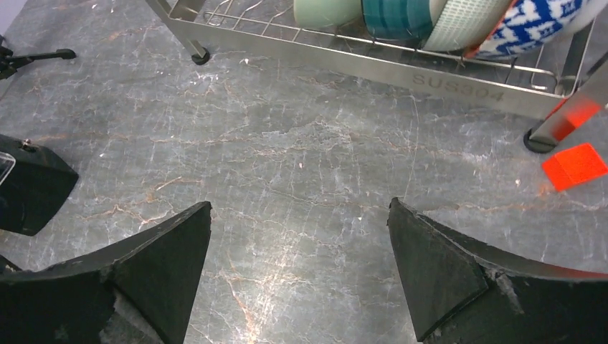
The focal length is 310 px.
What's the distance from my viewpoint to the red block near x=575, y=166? 22.6 centimetres
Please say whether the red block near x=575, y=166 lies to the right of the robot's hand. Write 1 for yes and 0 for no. 1
